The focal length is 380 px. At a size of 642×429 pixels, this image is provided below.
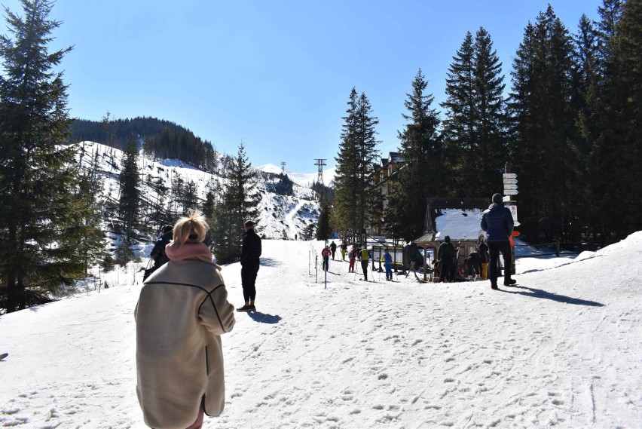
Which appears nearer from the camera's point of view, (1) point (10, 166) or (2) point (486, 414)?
(2) point (486, 414)

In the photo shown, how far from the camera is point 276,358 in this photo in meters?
6.10

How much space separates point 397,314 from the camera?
7.67 m

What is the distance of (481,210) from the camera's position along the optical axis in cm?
2725

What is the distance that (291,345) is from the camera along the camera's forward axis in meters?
6.61

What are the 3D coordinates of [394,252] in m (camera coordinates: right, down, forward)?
(5.41, 2.83, 27.92)

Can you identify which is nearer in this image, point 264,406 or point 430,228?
point 264,406

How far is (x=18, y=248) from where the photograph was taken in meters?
16.7

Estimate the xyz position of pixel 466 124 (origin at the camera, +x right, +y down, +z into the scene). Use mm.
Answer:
(15832, -9869, 41375)

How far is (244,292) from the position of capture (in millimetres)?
9383

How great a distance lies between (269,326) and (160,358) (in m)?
5.68

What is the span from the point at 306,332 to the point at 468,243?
2058 centimetres

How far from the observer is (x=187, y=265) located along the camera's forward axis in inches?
97.8

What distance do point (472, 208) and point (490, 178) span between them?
12718 mm

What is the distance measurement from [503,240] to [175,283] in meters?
8.34

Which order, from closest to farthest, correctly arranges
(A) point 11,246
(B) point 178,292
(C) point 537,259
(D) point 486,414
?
(B) point 178,292, (D) point 486,414, (A) point 11,246, (C) point 537,259

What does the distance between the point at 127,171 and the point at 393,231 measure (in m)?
44.6

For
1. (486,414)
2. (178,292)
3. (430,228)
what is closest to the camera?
(178,292)

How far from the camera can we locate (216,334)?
254 centimetres

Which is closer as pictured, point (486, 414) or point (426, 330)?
point (486, 414)

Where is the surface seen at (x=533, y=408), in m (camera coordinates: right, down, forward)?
(2.18, 1.98, 3.88)

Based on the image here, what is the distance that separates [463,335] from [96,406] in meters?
5.31

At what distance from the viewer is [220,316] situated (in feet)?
8.00
